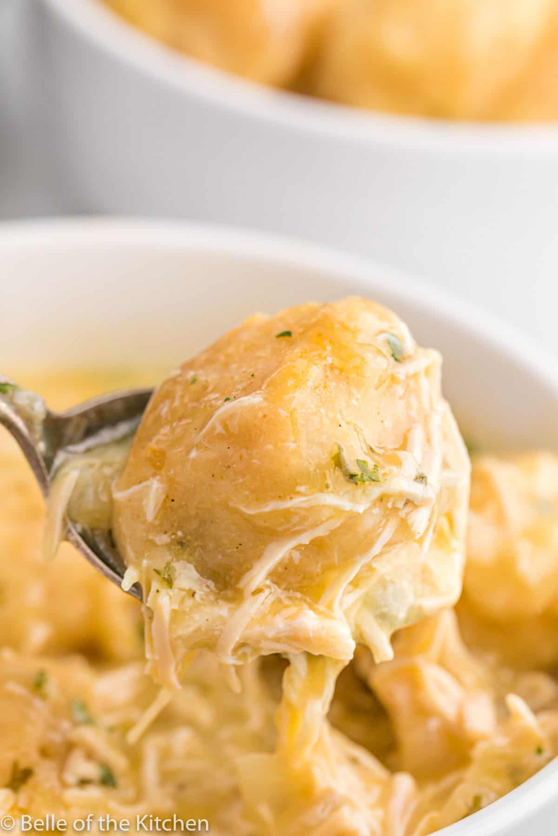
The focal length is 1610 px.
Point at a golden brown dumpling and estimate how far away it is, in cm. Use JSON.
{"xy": [297, 489], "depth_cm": 20.5}
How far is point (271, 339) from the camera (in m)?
0.222
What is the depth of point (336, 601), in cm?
20.9
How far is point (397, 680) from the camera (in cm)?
25.0
